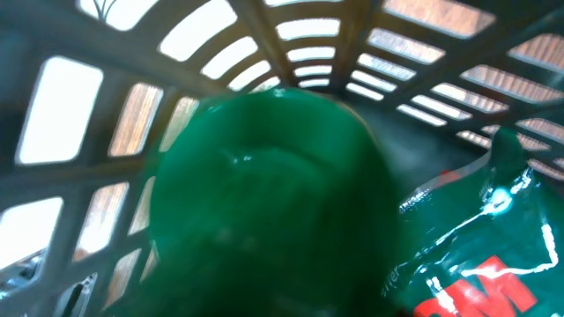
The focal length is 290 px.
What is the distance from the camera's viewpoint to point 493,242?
0.537ft
